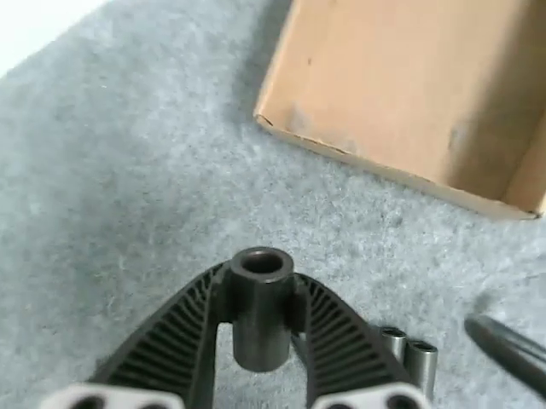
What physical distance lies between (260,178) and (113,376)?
0.191 metres

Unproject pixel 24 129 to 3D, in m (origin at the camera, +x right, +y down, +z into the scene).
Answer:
(-0.206, -0.060, 0.307)

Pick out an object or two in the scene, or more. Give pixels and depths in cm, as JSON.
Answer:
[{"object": "dark sleeve", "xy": [260, 327], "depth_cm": 11.7}, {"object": "cardboard box", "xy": [358, 158], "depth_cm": 21.3}]

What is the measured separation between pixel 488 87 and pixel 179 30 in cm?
20.8

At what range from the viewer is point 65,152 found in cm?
29.8

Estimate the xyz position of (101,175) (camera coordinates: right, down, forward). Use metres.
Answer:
(-0.136, -0.022, 0.290)

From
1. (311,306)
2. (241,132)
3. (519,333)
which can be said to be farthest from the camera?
(241,132)

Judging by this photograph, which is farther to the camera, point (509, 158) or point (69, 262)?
point (69, 262)

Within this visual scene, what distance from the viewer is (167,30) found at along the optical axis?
10.93 inches

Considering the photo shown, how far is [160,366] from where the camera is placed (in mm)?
82

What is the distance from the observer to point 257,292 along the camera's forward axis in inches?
4.40

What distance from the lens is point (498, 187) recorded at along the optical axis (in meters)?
0.224

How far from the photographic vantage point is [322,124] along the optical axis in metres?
0.249

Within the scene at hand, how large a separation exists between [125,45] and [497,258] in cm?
29.0

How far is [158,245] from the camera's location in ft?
0.910

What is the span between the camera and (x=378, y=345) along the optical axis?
91mm

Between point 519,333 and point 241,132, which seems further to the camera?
point 241,132

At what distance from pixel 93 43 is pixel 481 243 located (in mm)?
304
